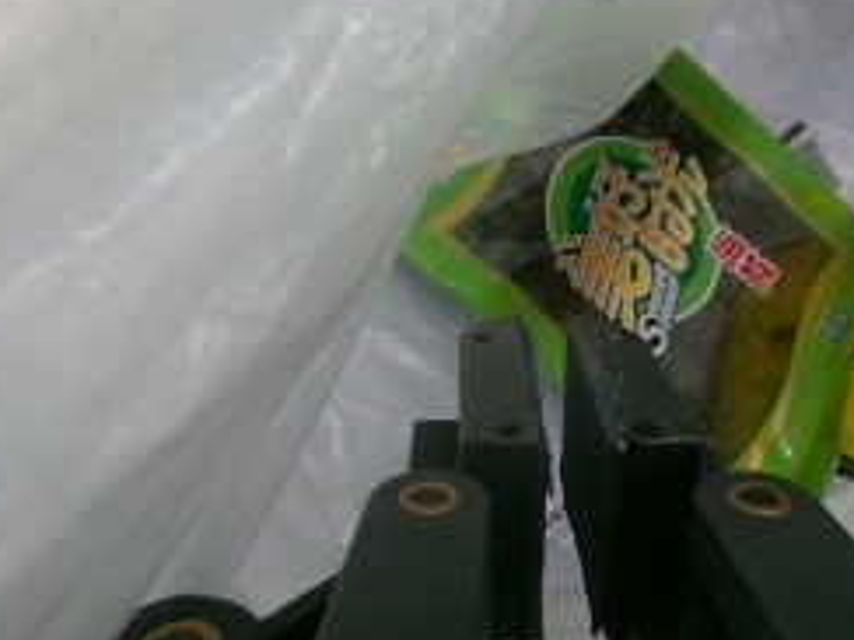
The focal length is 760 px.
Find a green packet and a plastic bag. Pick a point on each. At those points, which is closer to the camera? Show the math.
Green packet: at (663, 222), depth ≈ 19.7 cm
Plastic bag: at (89, 152), depth ≈ 16.4 cm
Depths: 16.4 < 19.7
Answer: plastic bag
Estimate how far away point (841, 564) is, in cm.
6.5
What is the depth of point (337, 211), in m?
0.175
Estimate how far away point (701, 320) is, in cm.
19.2
